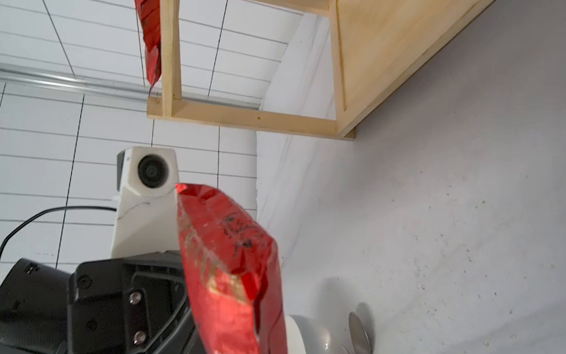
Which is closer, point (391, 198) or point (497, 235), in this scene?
point (497, 235)

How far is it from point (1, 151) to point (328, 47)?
734 millimetres

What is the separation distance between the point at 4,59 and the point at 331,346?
34.68 inches

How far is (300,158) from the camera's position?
58.1 centimetres

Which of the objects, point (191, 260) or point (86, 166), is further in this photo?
point (86, 166)

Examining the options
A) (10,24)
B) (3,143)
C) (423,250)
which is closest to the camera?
(423,250)

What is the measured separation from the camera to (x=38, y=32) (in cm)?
67.8

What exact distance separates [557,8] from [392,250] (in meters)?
0.199

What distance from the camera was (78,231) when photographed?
28.65 inches

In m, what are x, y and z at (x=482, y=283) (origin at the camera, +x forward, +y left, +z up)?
(0.224, -0.130, -0.065)

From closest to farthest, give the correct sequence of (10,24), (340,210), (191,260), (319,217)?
(191,260), (340,210), (319,217), (10,24)

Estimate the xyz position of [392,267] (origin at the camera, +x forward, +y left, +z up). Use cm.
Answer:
(31.5, -10.0, -7.8)

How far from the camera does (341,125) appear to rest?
0.385 m

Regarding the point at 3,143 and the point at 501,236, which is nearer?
the point at 501,236

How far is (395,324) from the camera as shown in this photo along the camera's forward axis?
0.994ft

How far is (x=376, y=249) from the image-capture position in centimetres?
34.1

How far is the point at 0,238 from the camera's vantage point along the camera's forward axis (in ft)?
2.222

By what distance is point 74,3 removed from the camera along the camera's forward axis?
2.022ft

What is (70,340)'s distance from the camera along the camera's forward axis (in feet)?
0.594

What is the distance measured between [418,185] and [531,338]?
0.129 m

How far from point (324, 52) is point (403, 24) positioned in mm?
226

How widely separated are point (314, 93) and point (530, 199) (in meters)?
0.379

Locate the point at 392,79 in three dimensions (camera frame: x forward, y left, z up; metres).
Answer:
(0.300, -0.094, 0.078)
